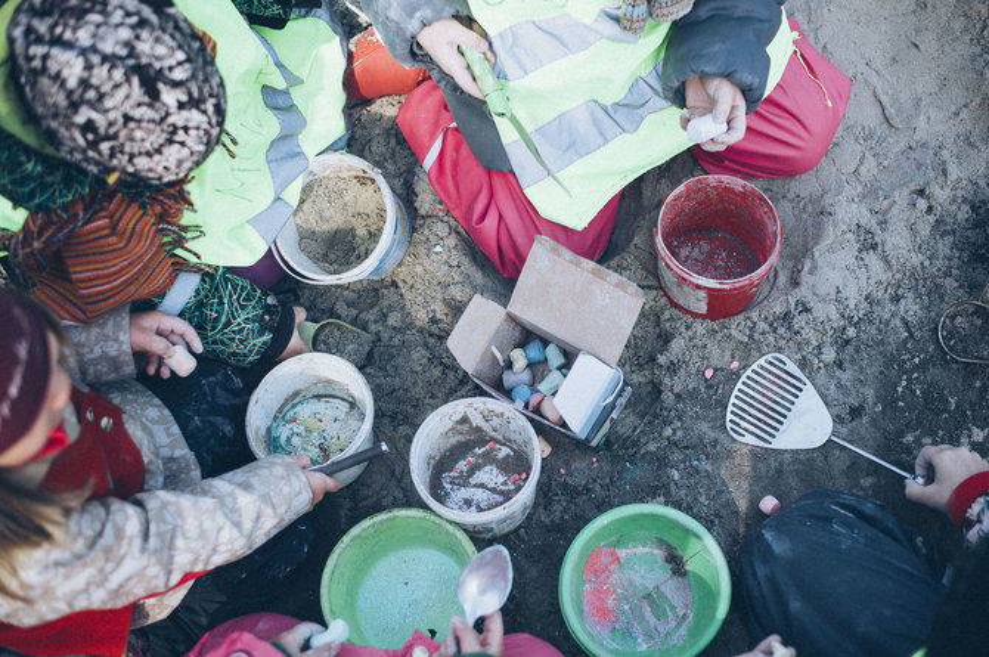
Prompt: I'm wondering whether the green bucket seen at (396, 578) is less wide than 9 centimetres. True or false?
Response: False.

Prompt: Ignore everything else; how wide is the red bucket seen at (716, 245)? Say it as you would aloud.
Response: Sixteen centimetres.

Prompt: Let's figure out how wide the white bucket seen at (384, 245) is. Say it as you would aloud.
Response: Seventeen centimetres.

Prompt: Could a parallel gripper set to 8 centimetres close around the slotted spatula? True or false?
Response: False.

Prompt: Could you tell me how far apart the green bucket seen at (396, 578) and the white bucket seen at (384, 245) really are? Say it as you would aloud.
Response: Forty-two centimetres.

